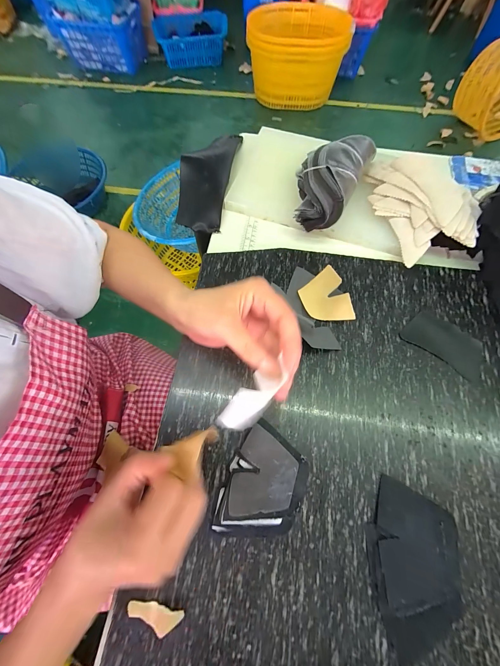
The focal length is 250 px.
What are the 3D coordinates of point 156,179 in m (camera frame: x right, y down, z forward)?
(-0.409, -0.669, 1.074)

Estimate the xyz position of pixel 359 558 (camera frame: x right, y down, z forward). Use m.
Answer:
(0.103, 0.212, 0.232)

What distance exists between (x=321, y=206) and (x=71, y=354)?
35.8 centimetres

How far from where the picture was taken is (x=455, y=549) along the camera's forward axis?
0.228 meters

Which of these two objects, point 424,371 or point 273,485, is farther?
point 424,371

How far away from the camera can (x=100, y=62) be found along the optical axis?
1835 mm

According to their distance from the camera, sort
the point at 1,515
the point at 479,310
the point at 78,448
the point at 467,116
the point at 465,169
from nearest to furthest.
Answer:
the point at 1,515, the point at 78,448, the point at 479,310, the point at 465,169, the point at 467,116

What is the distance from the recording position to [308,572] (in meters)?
0.228

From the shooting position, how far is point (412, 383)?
0.293m

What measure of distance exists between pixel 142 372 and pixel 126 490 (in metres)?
0.256

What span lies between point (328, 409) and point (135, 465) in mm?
199

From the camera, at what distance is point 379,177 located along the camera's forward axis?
0.398 metres

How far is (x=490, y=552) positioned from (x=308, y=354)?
0.816 ft

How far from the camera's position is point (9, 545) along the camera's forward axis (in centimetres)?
19.8

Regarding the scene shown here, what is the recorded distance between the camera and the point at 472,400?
0.285m

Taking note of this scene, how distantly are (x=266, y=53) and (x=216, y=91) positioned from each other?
0.457 meters

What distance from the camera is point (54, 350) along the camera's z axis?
237 millimetres

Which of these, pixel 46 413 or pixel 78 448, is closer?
pixel 46 413

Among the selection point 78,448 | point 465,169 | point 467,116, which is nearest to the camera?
point 78,448

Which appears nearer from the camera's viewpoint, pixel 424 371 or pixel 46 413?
pixel 46 413

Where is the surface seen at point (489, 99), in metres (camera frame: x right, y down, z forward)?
(1.501, -1.470, 1.551)

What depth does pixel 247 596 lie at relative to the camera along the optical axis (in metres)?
0.222

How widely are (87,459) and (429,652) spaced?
14.65 inches
